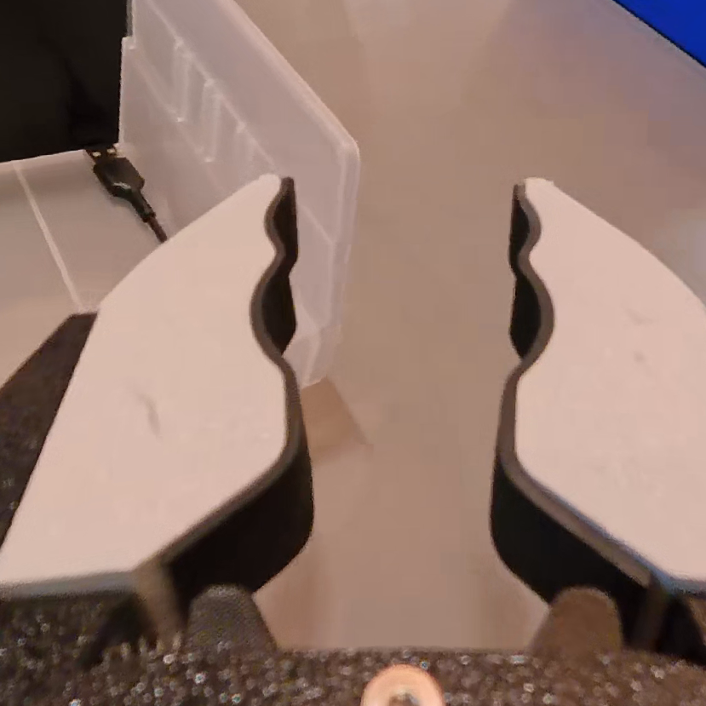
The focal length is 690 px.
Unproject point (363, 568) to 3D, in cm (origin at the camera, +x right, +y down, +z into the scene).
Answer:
(0.5, 5.9, 21.1)

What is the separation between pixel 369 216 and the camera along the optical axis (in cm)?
29.7

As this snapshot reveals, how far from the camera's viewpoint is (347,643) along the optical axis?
7.85 inches

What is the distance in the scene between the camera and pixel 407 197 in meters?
0.31

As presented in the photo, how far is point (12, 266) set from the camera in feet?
0.81

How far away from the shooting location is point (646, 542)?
66mm

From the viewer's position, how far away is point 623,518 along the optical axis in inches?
2.68

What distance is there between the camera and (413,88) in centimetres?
36.3

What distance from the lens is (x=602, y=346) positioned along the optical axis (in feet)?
0.28

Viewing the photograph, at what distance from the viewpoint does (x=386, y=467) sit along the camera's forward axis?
0.23 meters
